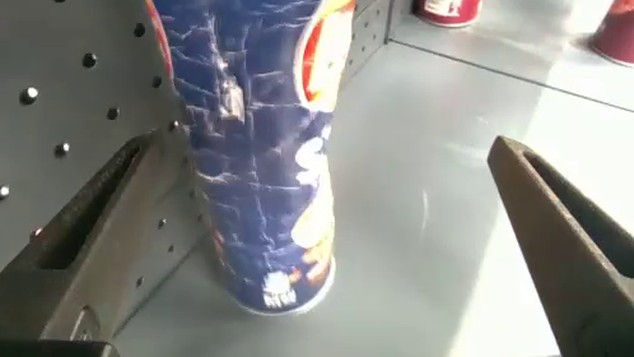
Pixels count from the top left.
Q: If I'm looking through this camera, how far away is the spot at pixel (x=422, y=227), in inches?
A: 10.6 inches
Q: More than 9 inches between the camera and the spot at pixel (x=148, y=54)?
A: no
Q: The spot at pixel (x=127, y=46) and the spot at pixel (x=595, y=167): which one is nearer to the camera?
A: the spot at pixel (x=127, y=46)
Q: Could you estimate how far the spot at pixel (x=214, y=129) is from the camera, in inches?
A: 5.2 inches
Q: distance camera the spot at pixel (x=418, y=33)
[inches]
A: 17.8 inches
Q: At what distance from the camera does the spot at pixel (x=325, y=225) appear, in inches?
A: 7.5 inches
